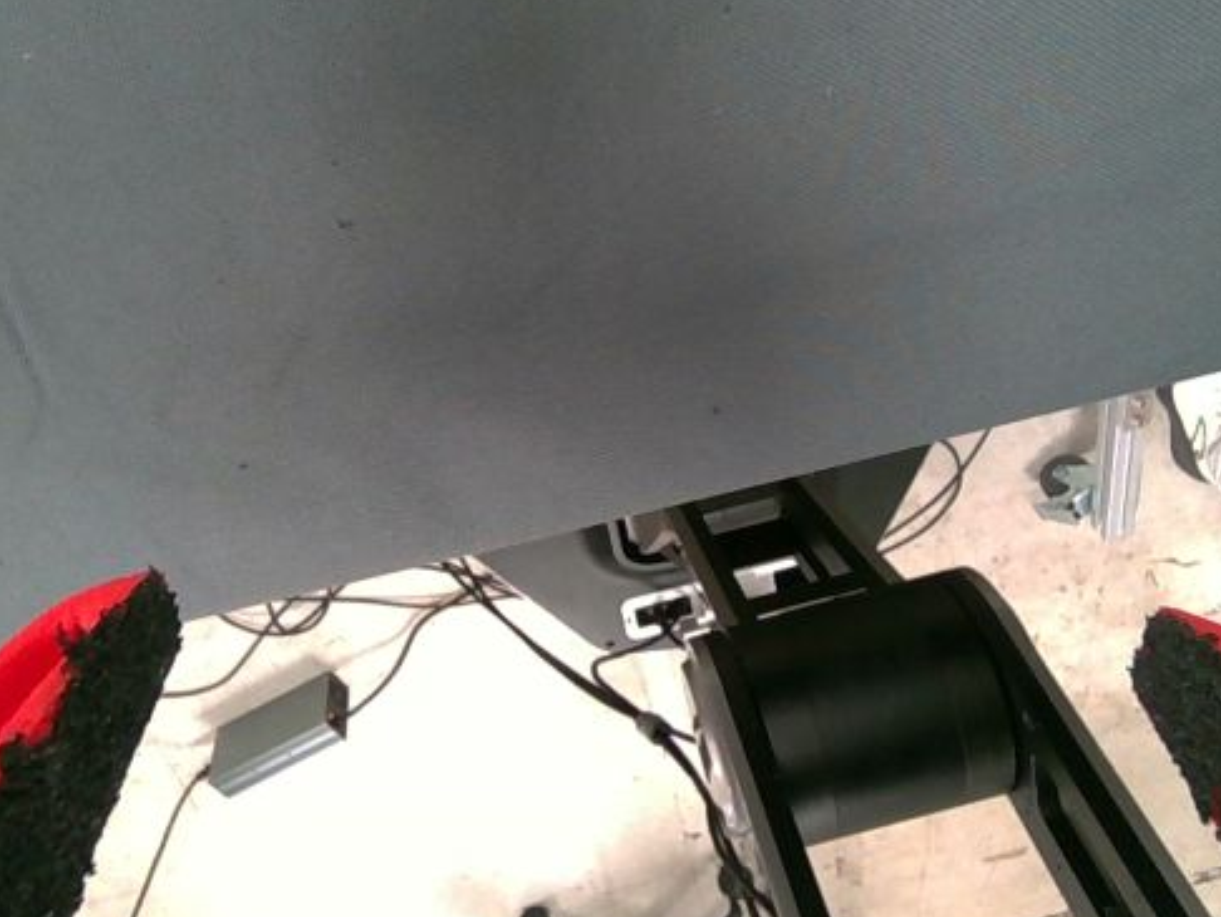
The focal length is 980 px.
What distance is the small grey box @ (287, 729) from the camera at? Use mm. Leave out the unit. 1383
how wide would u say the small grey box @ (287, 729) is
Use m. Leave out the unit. 0.098
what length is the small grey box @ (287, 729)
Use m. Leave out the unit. 0.229
